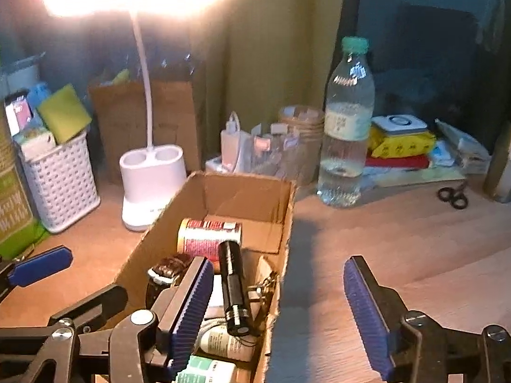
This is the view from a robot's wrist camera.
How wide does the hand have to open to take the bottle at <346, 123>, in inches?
2.4
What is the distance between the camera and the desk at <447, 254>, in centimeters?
32.9
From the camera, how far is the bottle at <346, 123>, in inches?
13.5
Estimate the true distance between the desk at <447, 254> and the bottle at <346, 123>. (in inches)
8.6
